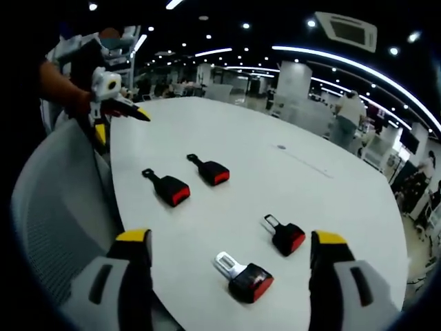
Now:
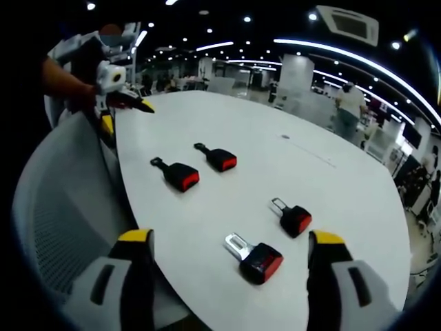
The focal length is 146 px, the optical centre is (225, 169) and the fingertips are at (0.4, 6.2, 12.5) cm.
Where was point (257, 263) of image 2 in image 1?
[247, 283]
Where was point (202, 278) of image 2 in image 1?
[191, 296]
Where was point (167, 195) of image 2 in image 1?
[158, 210]
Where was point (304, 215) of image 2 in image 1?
[298, 233]
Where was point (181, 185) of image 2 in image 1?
[171, 200]
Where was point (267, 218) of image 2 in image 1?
[259, 236]
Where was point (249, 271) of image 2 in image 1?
[238, 290]
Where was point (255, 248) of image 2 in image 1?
[244, 268]
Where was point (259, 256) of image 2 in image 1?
[249, 276]
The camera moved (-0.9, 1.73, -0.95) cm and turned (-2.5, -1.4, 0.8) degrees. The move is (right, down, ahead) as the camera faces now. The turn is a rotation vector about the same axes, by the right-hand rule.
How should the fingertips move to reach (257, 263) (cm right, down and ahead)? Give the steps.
In image 1: (247, 283)
Lens distortion: too large to triangulate
Depth by eye ≈ 15.2 cm
Right of the camera ≈ 4.0 cm
Down from the camera ≈ 11.7 cm
From the fingertips = (right, down, depth) - fingertips = (4.0, 11.7, 15.2) - (0.4, 6.2, 12.5) = (3.6, 5.5, 2.7) cm
Between the fingers? no
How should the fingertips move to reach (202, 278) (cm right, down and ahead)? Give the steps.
In image 1: (191, 296)
Lens distortion: too large to triangulate
Depth by eye ≈ 15.0 cm
Right of the camera ≈ -3.1 cm
Down from the camera ≈ 14.3 cm
From the fingertips = (right, down, depth) - fingertips = (-3.1, 14.3, 15.0) - (0.4, 6.2, 12.5) = (-3.5, 8.1, 2.5) cm
Between the fingers? no
